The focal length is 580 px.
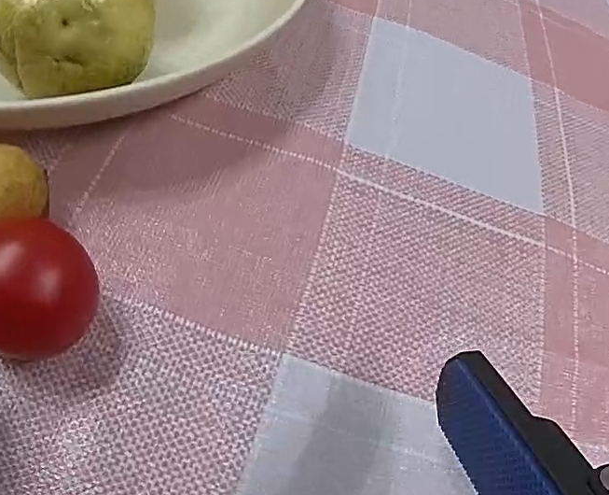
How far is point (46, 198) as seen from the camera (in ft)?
0.42

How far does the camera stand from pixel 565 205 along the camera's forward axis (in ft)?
0.60

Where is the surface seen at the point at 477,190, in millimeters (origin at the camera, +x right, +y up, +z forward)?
(55, 17, 176)

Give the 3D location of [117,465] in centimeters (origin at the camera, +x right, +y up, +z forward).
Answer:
(-3.7, -4.7, 11.0)

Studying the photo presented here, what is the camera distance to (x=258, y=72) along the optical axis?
0.18 m

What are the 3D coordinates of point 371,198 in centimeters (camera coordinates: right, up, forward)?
(1.9, 1.4, 16.4)

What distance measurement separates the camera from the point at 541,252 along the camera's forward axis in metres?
0.17

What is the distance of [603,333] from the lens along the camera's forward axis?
159 mm

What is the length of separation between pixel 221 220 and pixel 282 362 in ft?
0.14

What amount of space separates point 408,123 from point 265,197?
0.199 feet

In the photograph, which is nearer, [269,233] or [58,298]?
[58,298]

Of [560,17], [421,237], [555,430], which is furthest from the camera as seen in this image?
[560,17]

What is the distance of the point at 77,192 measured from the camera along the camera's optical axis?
0.466 feet

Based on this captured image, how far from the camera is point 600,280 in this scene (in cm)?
16.9

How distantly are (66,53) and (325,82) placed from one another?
9.1 cm

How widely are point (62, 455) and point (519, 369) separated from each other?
0.378 ft

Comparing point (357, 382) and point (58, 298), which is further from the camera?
point (357, 382)

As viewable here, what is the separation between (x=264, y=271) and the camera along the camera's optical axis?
143 mm

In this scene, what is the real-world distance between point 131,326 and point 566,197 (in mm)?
148

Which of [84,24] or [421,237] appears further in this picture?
[421,237]

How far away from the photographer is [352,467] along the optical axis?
122 mm

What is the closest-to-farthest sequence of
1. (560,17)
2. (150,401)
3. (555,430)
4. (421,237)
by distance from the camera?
(555,430)
(150,401)
(421,237)
(560,17)

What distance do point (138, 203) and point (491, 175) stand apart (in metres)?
0.11
